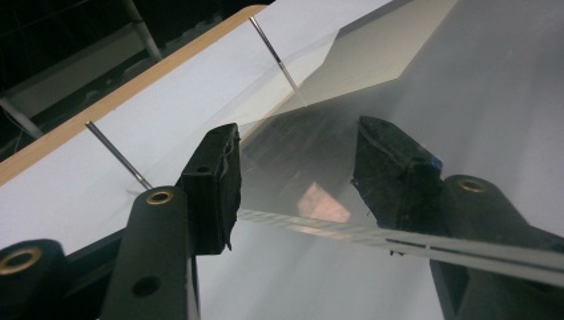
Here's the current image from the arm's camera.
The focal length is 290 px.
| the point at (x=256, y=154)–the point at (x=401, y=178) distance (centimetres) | 19.9 |
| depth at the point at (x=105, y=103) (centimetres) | 44.4 |
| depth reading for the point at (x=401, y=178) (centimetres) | 7.5 |
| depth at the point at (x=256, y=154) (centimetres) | 26.7 |
